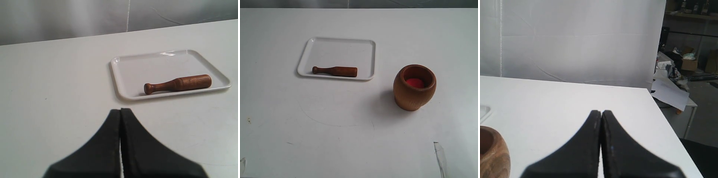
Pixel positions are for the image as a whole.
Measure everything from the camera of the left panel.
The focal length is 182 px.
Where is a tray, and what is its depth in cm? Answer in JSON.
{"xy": [126, 70], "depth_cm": 47.3}
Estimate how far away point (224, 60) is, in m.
0.490
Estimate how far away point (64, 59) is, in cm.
55.4
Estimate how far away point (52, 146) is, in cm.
34.1
